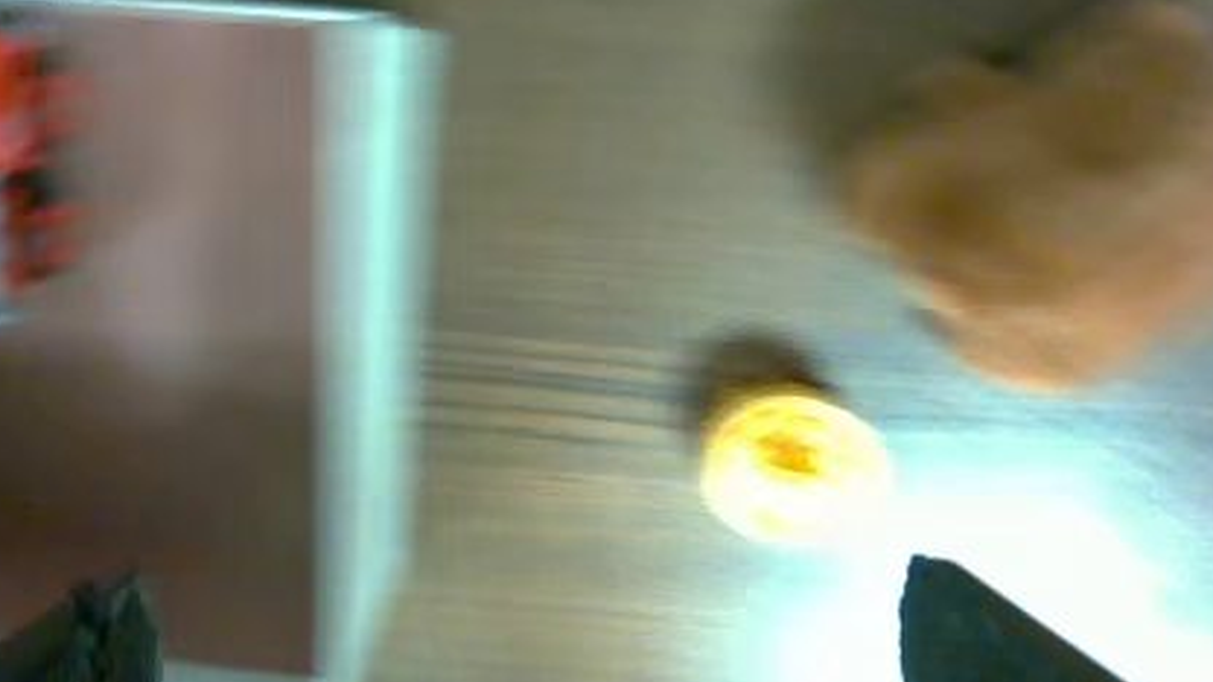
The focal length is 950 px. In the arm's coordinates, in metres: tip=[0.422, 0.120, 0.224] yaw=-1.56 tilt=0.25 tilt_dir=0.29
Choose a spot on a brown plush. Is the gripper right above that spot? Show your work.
Brown plush: at (1080, 187)
Going straight down, the gripper lands at: (558, 243)
Offset right in the picture ≈ 0.138 m
Offset up in the picture ≈ 0.027 m
Picture right, in the arm's axes = (cos(yaw), sin(yaw)) = (cos(-1.56), sin(-1.56)) = (0.011, -1.000)
Picture up, in the arm's axes = (-sin(yaw), cos(yaw)) = (1.000, 0.011)
Move = offset right · picture right + offset up · picture up = 0.138 · (0.011, -1.000) + 0.027 · (1.000, 0.011) = (0.029, -0.138) m
Target = tip + move = (0.422, 0.120) + (0.029, -0.138) = (0.451, -0.018) m
Distance to move = √(0.029² + (-0.138)²) = 0.141 m
Lined up (within 0.02 m)? 0.141 ≥ 0.02, so no
